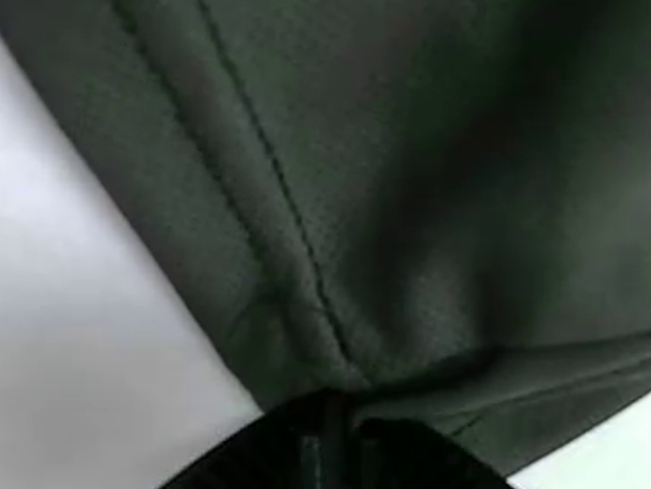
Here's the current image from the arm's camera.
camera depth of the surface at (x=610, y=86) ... 9.3 cm
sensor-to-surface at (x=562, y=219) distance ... 9.8 cm
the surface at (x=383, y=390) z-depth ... 11.5 cm
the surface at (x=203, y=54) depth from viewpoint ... 9.5 cm
